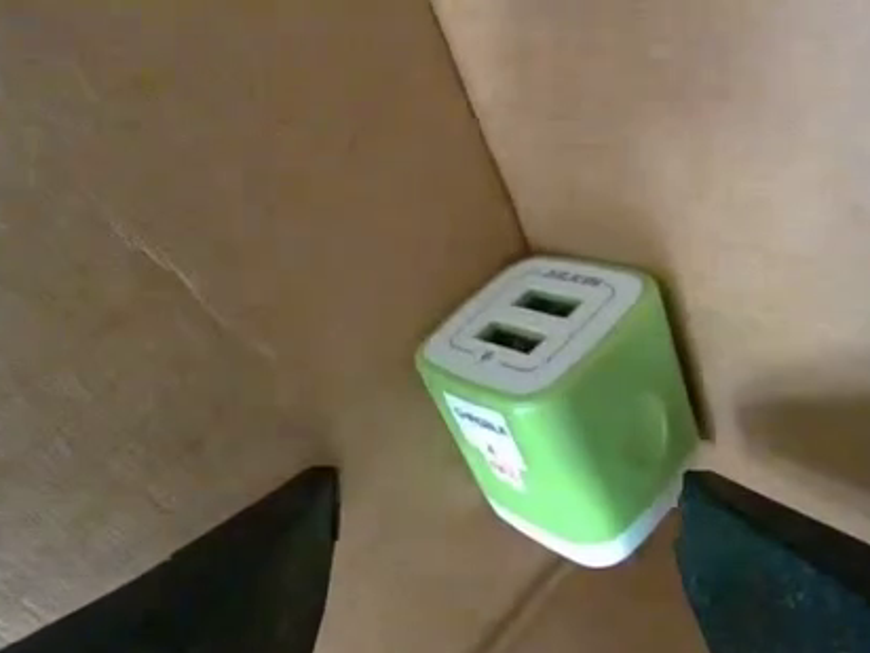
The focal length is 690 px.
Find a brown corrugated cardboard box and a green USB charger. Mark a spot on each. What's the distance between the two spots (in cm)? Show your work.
Brown corrugated cardboard box: pixel (89, 254), depth: about 8.4 cm
Green USB charger: pixel (562, 408), depth: about 9.4 cm
Gap in the image plane: about 6.3 cm
Depth gap = 9.4 - 8.4 = 1.0 cm
Straight-line distance = sqrt(gap in the image plane^2 + depth gap^2) = sqrt(6.3^2 + 1.0^2) = 6.4 cm
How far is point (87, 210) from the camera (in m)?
0.083
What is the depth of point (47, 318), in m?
0.083
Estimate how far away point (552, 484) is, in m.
0.103
